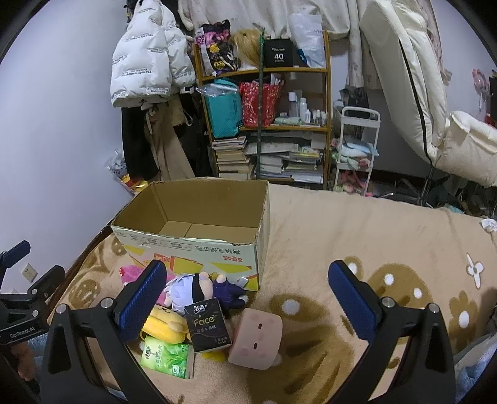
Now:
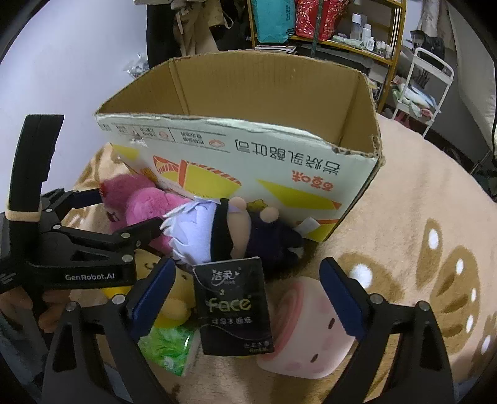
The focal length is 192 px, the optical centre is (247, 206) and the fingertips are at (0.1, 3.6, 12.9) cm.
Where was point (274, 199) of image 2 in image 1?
[220, 270]
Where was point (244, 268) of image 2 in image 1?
[209, 302]
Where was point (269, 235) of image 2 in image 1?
[222, 289]
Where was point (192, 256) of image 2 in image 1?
[183, 304]
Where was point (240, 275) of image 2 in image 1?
[207, 306]
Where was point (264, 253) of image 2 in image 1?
[221, 299]
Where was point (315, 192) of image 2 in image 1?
[236, 263]
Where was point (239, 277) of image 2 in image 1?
[207, 307]
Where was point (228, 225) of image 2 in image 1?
[200, 286]
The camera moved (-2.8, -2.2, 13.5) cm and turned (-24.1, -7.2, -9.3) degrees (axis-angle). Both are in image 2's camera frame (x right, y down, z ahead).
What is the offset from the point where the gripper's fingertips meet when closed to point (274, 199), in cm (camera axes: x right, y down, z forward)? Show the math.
Match in image 1: (220, 270)
Lens distortion: too large to triangulate
Depth ≈ 13.7 cm
Right of the camera = (x - centre x) × depth / focal length = (274 - 247) × 13.7 / 192 = 1.9 cm
Down from the camera = (y - centre y) × depth / focal length = (199 - 206) × 13.7 / 192 = -0.5 cm
Offset = (right, down, depth) - fingertips = (1.9, -0.5, 13.7) - (0.1, 3.6, 12.9) = (1.8, -4.1, 0.8) cm
Between the fingers? no
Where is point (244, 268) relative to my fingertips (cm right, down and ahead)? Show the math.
Match in image 1: (209, 302)
Lens distortion: too large to triangulate
Depth ≈ 11.2 cm
Right of the camera = (x - centre x) × depth / focal length = (244 - 247) × 11.2 / 192 = -0.2 cm
Down from the camera = (y - centre y) × depth / focal length = (268 - 206) × 11.2 / 192 = 3.6 cm
Offset = (right, down, depth) - fingertips = (-0.2, 3.6, 11.2) - (0.1, 3.6, 12.9) = (-0.3, 0.0, -1.7) cm
Between the fingers? yes
